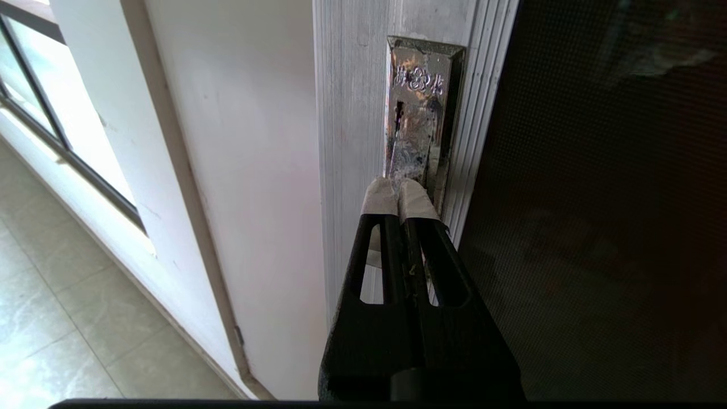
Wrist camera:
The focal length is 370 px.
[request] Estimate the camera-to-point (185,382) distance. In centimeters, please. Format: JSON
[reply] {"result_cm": 149}
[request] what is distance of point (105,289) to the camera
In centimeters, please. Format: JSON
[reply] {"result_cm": 186}
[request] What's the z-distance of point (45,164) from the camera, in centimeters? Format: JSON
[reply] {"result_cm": 211}
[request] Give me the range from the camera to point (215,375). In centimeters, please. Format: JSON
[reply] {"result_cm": 152}
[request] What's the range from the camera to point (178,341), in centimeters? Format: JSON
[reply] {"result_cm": 163}
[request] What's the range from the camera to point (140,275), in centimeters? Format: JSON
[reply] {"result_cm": 171}
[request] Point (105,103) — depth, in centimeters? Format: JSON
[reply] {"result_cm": 88}
